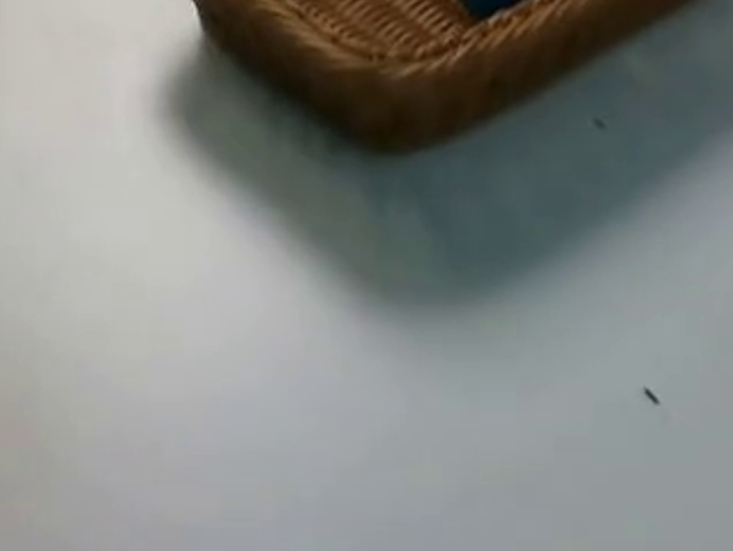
[request] Determine whether the basket at (x=397, y=93) is located at a distance greater than 99 cm from the camera. Write 1 for yes and 0 for no.
[reply] 0
[request] Where along the depth axis is the surface at (x=503, y=206), counting from the camera? (Unit: cm) Tell me briefly.
[reply] That's 59.2 cm.
[request] distance camera the surface at (x=109, y=100)
(Unit: cm) Tell me briefly.
[reply] Its depth is about 63.4 cm.
[request] Distance of the surface at (x=455, y=97) from the lens? (Unit: cm) Tell me briefly.
[reply] About 59.2 cm.
[request] How far from the camera would you say the surface at (x=379, y=222) is? (Unit: cm) Tell me briefly.
[reply] The surface at (x=379, y=222) sits about 58.4 cm away.
[request] How far into the scene is the surface at (x=540, y=280), counting from the camera? (Unit: cm) Tell me briefly.
[reply] Estimated at 56.3 cm.
[request] what is distance of the surface at (x=298, y=187) to the camera
(Unit: cm) Tell me briefly.
[reply] About 59.8 cm from the camera.
